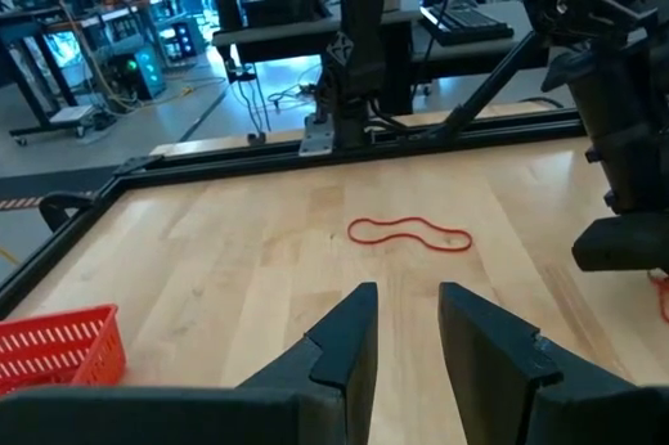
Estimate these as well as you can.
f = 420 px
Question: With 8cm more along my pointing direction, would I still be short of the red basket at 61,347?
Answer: yes

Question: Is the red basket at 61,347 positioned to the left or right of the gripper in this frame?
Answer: left

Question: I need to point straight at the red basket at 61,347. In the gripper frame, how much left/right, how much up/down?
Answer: left 26.5cm, down 14.6cm

